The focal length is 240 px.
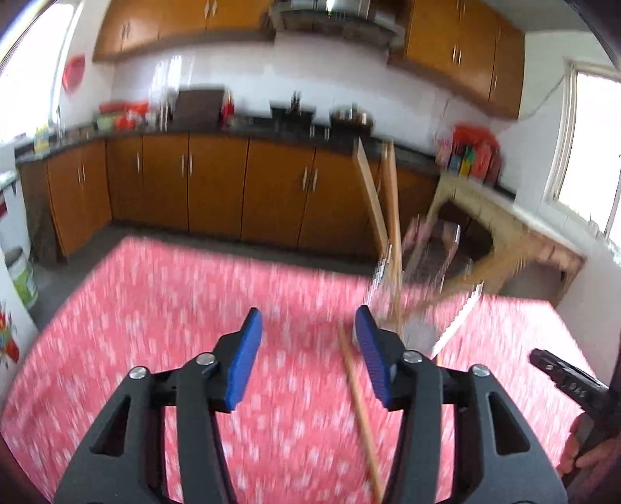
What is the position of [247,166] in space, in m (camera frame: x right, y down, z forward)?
(-0.342, -0.472, 1.234)

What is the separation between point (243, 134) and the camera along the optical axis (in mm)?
1136

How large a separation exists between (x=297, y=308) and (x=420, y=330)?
0.192 metres

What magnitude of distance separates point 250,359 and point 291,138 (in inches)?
49.24

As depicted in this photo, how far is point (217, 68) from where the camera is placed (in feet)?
4.325

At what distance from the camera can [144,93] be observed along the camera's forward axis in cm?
134.0

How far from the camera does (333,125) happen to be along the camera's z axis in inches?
53.48

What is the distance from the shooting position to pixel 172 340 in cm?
24.5

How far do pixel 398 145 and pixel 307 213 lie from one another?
965 millimetres

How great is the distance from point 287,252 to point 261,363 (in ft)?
4.277

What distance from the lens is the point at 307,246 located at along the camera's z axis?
1.518 metres

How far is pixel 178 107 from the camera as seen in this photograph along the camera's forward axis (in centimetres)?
139.3

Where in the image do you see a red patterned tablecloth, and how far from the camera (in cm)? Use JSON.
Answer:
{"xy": [155, 310], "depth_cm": 27.3}

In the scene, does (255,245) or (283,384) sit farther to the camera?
(255,245)

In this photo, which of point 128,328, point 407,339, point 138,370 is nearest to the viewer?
point 138,370

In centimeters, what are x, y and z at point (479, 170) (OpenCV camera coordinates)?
(124.4, -60.4, 136.3)

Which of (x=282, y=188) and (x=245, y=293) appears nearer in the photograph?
(x=245, y=293)

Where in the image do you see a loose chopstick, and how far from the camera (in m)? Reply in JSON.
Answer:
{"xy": [361, 419], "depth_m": 0.208}

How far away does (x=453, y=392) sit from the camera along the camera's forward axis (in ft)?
0.201
